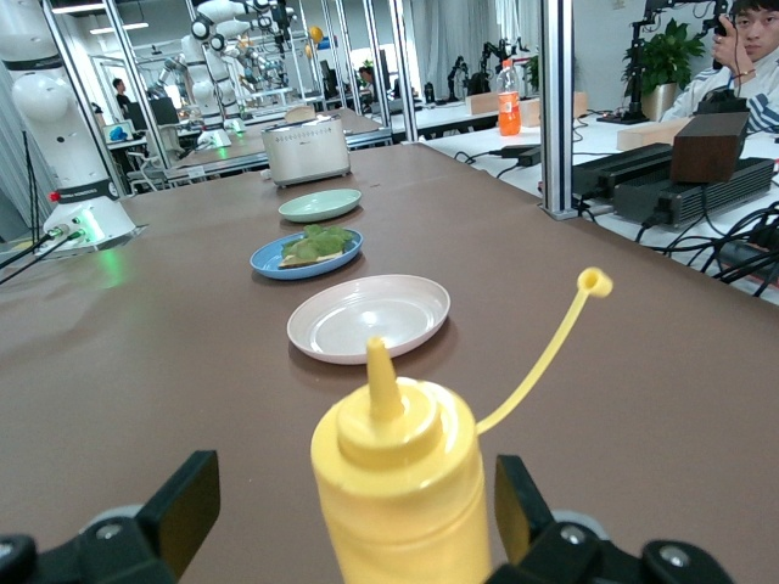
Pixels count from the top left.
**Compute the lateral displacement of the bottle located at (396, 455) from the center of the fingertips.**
right: 0.012 m

